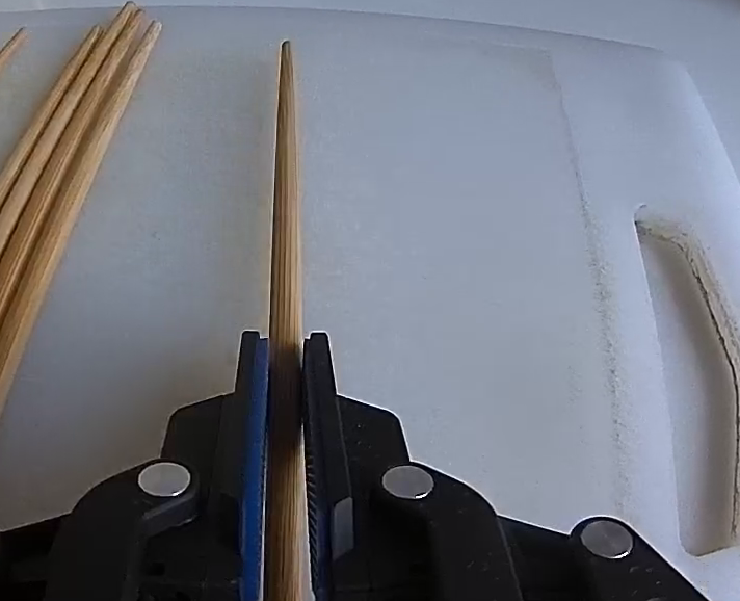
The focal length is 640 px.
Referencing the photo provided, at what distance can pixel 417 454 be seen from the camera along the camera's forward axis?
5.24 inches

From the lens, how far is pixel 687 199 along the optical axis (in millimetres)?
179

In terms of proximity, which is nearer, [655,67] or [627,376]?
[627,376]

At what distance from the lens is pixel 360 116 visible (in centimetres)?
18.9

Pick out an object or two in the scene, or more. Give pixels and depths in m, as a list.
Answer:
- white cutting board [485, 166]: 0.180 m

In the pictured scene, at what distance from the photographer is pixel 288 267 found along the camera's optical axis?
5.68 inches

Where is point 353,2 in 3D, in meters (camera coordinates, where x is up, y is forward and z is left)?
(0.121, 0.243, 0.004)

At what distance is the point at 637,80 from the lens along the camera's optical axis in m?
0.210

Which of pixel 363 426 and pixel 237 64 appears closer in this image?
pixel 363 426

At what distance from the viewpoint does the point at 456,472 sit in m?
0.131

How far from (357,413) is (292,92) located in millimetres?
118

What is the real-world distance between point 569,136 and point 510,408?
95mm

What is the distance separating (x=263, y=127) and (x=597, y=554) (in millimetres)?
153

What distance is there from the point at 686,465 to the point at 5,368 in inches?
6.30

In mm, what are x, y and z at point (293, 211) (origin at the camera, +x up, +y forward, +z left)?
(22, 154, 19)

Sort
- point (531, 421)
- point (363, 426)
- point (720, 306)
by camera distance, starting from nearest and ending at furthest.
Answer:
point (363, 426) → point (531, 421) → point (720, 306)

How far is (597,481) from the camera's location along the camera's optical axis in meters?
0.131

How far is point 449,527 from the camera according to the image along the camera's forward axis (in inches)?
2.93
